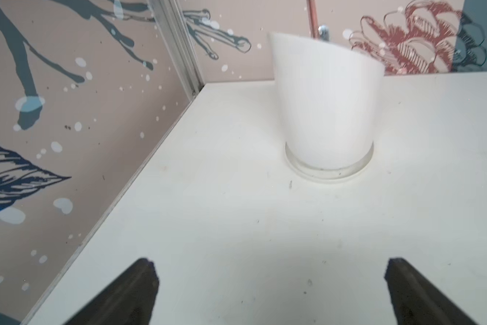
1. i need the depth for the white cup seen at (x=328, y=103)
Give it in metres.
0.225m
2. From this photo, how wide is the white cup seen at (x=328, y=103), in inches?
3.8in
